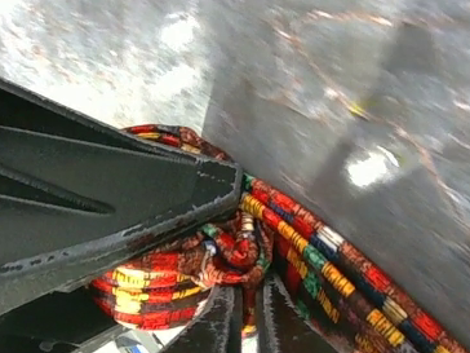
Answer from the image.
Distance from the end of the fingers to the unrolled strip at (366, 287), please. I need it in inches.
1.6 in
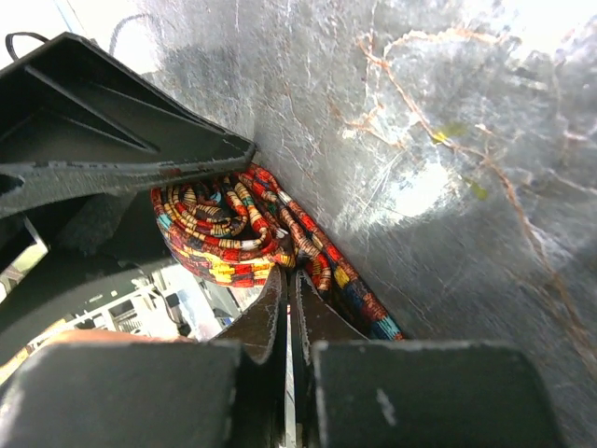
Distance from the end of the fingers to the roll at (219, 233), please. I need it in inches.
1.4 in
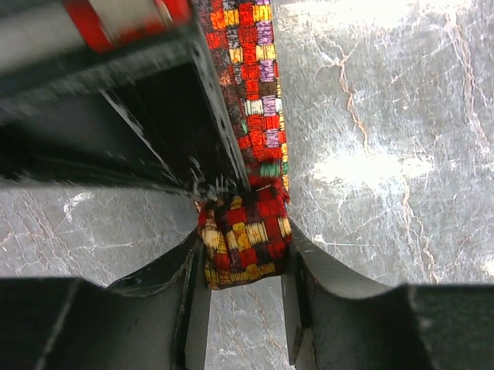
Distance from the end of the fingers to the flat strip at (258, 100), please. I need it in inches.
2.3 in
